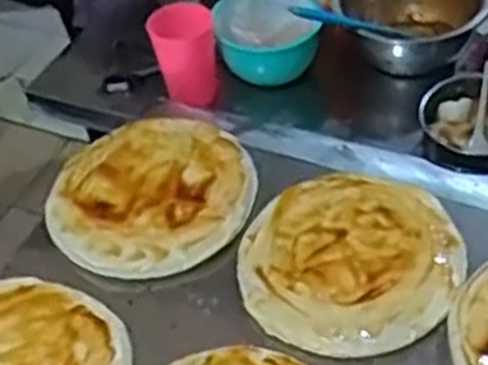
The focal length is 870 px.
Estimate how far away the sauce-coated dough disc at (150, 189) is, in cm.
85.6
